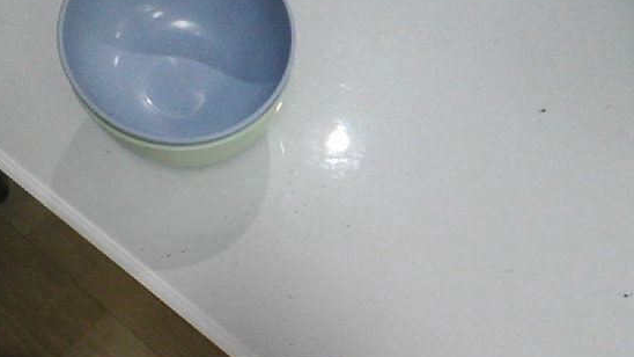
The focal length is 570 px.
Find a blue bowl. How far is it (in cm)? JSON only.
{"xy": [177, 64], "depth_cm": 38.7}
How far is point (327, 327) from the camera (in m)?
0.343
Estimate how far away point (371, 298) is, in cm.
35.1
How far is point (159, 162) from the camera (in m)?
0.382
